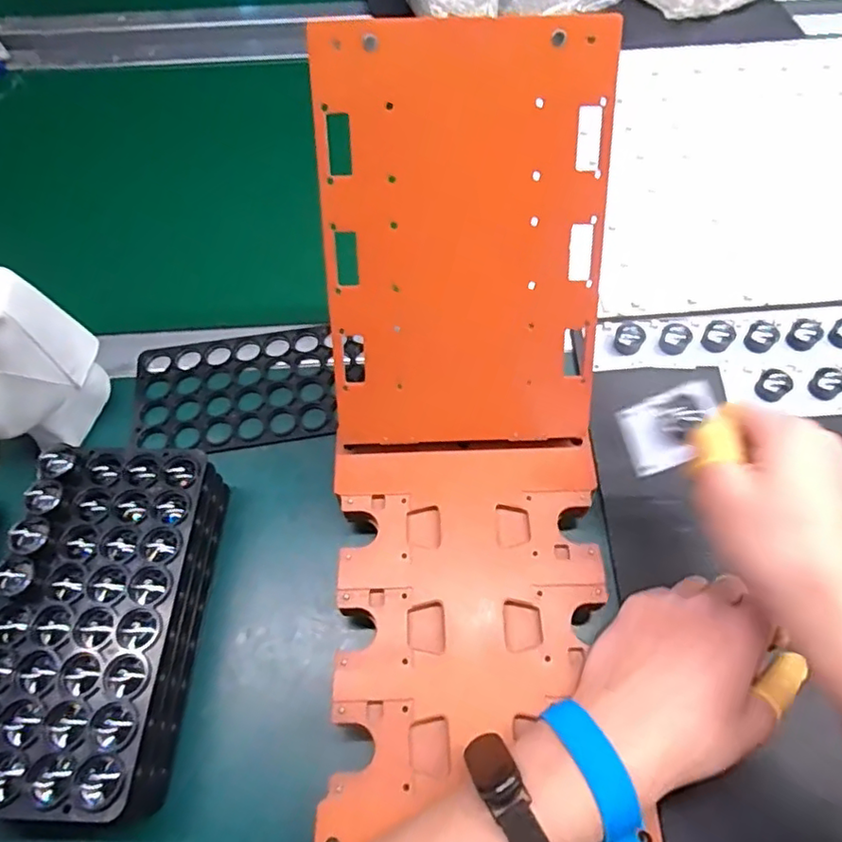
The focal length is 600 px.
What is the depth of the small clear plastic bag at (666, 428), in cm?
34.0
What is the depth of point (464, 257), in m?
0.34
